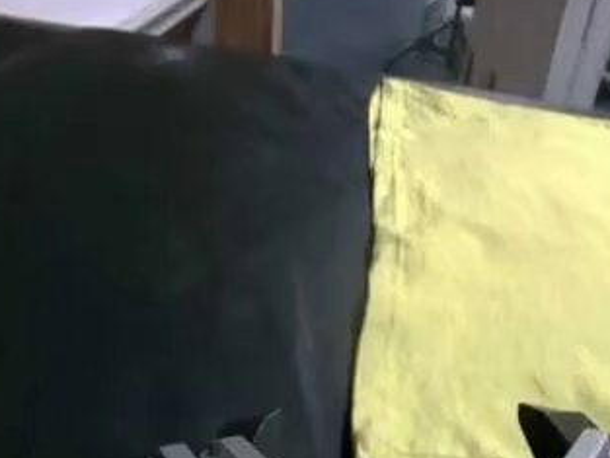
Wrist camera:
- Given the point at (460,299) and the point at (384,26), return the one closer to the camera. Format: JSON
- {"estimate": "point at (460,299)"}
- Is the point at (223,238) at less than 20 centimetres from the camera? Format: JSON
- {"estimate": false}
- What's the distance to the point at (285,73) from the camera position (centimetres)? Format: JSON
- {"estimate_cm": 64.6}
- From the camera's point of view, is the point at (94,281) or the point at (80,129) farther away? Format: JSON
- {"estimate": "point at (80,129)"}
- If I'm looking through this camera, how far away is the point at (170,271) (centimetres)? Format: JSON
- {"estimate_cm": 34.6}
